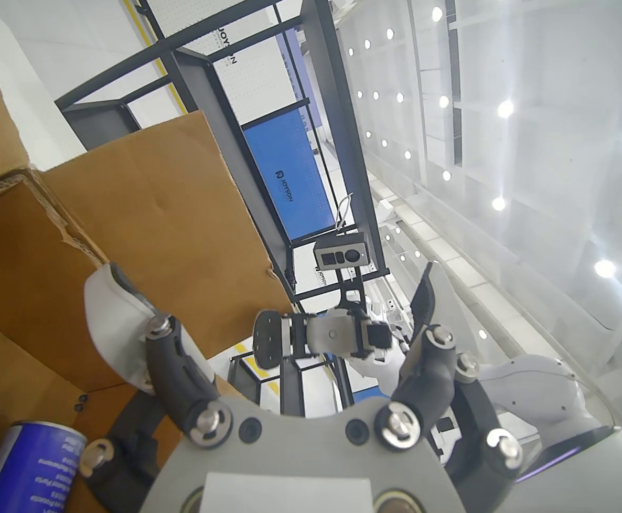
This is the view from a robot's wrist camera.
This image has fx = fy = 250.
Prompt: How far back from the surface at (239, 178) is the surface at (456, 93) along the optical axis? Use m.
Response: 2.76 meters.

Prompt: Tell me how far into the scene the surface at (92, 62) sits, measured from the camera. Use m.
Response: 1.29 meters.

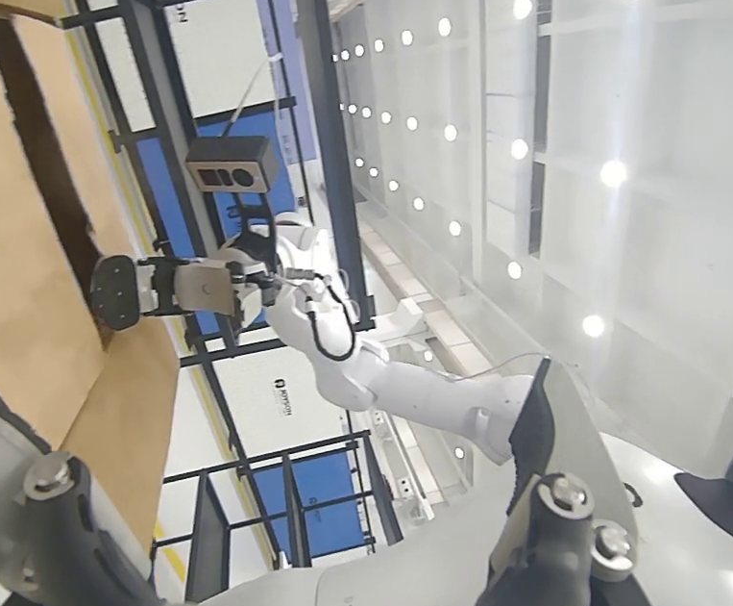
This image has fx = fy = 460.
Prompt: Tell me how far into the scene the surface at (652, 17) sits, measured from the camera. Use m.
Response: 3.03 meters.

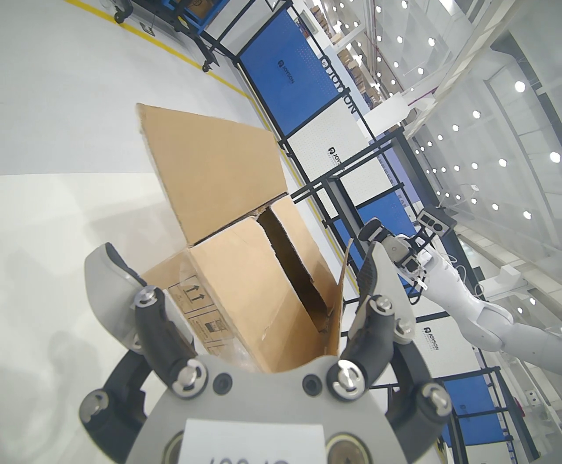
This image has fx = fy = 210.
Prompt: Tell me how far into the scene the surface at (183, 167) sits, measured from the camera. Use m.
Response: 0.19 meters.

